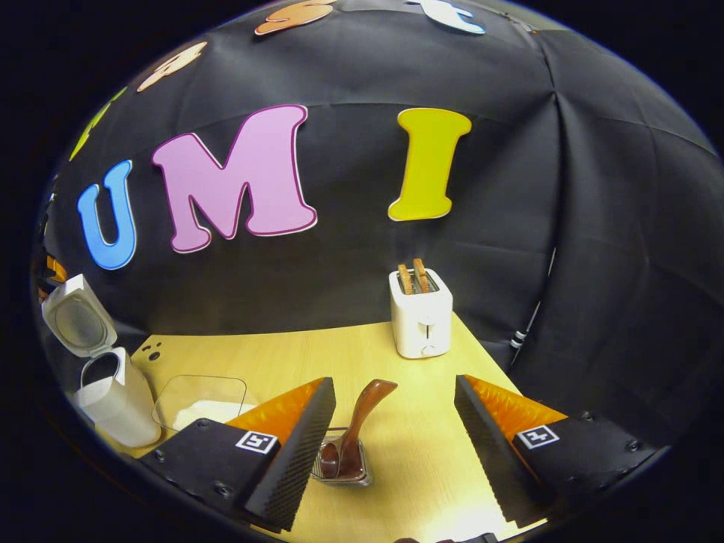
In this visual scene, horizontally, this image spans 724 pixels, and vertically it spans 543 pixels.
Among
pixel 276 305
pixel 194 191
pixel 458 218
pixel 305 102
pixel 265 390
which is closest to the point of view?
pixel 305 102

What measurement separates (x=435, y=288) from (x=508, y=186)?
344 millimetres

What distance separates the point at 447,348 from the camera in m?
0.493

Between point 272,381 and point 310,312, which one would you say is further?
point 310,312

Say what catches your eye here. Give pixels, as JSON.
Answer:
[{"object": "rice cooker", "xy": [104, 367]}, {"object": "wooden spoon", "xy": [360, 422]}]

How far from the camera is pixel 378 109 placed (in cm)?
38.4

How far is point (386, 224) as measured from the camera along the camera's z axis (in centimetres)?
52.9

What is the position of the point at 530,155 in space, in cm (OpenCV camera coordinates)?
(41.3, -34.1, 43.4)

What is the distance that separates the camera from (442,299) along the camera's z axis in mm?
458

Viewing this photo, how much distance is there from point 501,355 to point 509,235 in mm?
437

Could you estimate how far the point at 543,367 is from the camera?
0.490 m

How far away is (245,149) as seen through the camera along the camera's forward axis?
37.6 cm

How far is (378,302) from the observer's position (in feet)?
2.101

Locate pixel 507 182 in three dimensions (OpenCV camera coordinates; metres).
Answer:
(0.349, -0.252, 0.477)

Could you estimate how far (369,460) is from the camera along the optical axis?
0.268 meters

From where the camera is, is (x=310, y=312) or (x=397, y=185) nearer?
(x=397, y=185)

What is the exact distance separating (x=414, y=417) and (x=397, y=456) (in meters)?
0.095

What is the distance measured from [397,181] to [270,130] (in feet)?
0.958
